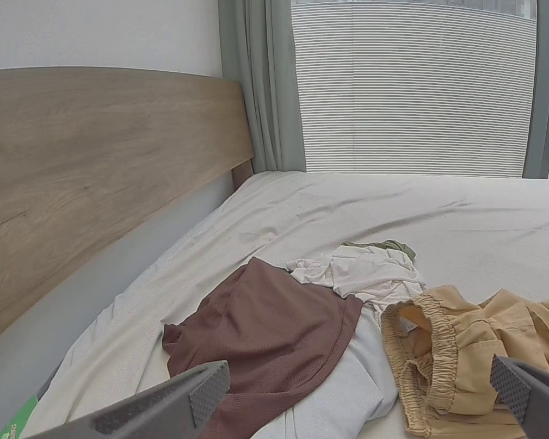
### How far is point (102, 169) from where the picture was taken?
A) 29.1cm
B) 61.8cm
B)

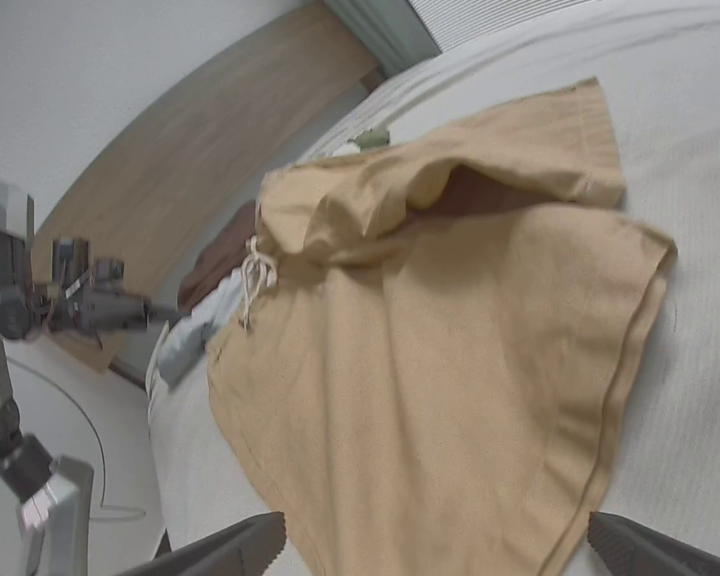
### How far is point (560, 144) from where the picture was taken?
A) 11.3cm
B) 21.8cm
B)

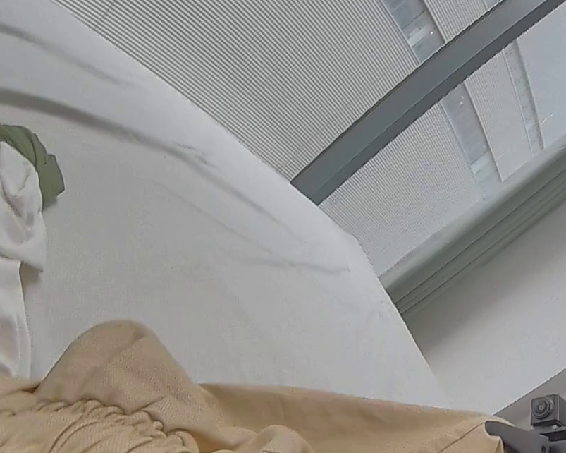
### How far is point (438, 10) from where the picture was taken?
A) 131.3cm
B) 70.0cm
A)

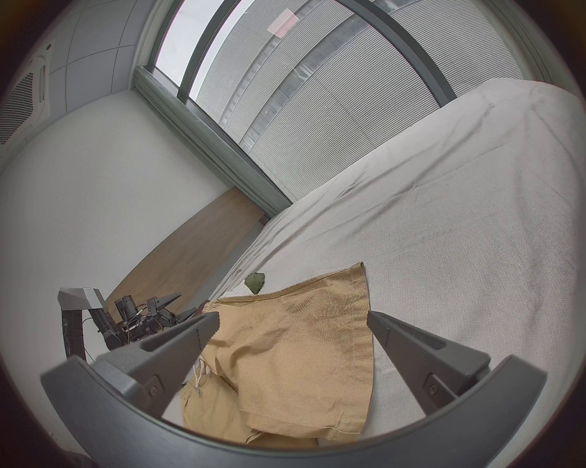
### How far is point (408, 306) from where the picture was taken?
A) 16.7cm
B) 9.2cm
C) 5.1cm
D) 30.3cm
A)

